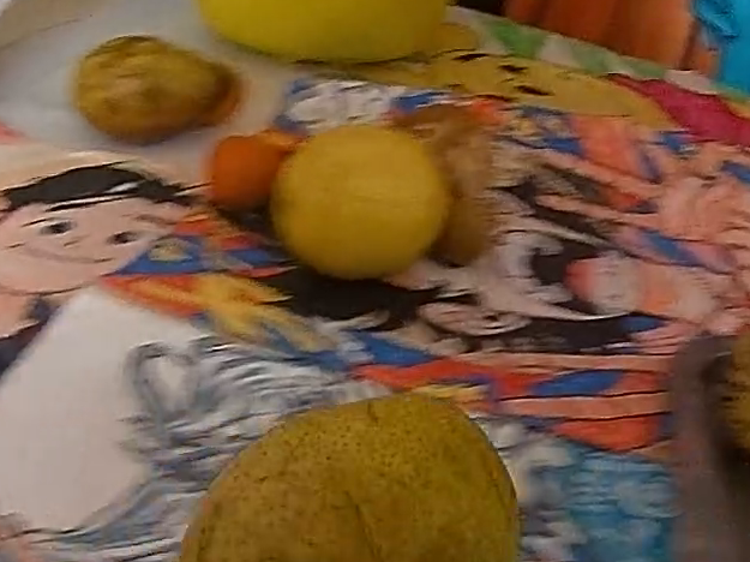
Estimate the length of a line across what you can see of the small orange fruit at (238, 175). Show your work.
Actual size ≈ 3.7 cm
Opposite edges: (221, 212), (261, 131)
Apparent size = √((261 - 221)² + (212 - 131)²) = 90 px
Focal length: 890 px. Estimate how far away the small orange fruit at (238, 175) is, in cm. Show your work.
Distance from the camera = focal length · actual size / apparent size = 890 · 3.7 / 90 = 36.6 cm
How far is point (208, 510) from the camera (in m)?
0.130
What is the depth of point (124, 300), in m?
0.273
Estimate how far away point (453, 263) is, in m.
0.342
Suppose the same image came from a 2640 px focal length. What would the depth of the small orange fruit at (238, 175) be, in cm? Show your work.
Distance from the camera = focal length · actual size / apparent size = 2640 · 3.7 / 90 = 108.5 cm
